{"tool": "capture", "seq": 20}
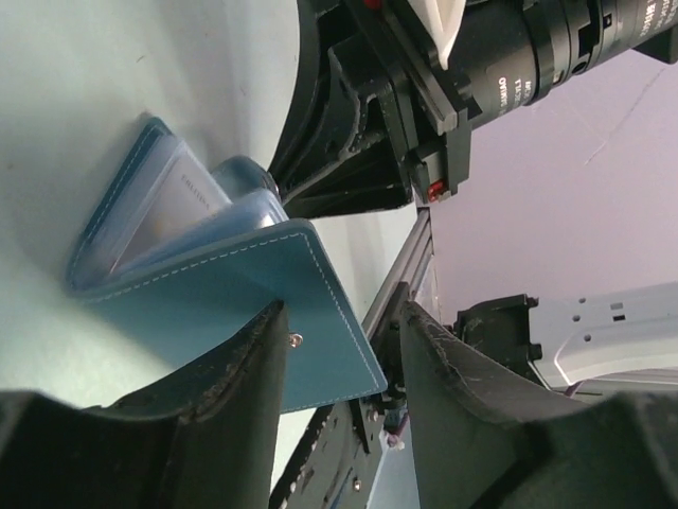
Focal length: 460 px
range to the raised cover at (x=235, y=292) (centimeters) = 14.1
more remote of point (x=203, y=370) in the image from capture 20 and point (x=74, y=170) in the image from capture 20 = point (x=74, y=170) in the image from capture 20
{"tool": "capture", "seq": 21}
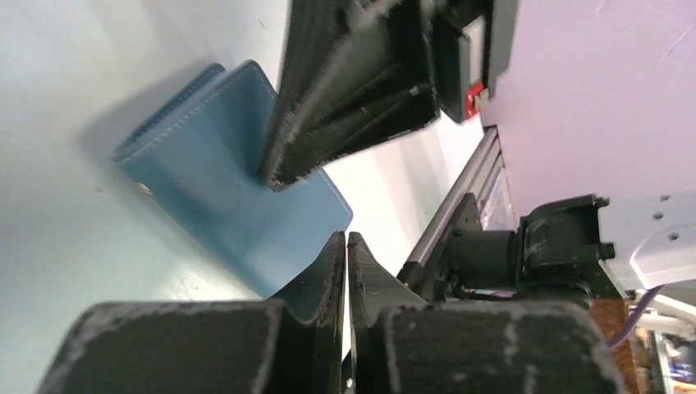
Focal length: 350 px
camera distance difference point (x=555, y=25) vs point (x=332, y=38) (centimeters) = 39.2
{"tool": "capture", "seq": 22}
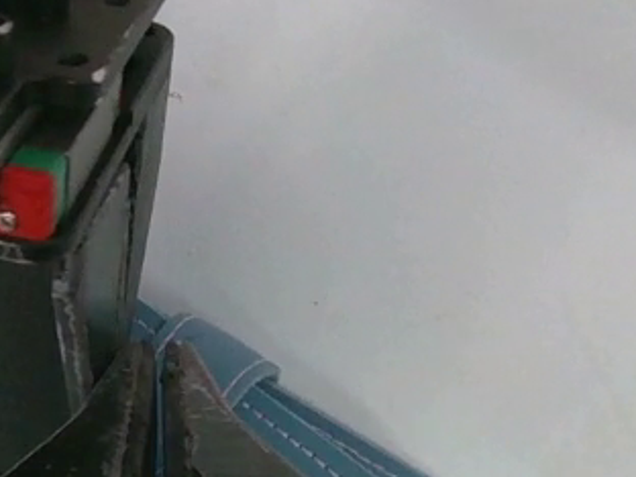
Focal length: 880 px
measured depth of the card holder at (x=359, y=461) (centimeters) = 17.3
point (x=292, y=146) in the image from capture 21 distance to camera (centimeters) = 14.0
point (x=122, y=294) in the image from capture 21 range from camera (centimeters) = 13.3
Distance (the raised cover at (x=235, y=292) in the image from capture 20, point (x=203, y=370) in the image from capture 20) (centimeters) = 5.4
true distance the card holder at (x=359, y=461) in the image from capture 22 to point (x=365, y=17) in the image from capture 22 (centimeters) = 10.0
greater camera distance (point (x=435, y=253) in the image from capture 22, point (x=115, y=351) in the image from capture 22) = point (x=435, y=253) in the image from capture 22
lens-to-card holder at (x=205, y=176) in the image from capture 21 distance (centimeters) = 13.9
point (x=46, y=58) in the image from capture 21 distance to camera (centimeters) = 12.0
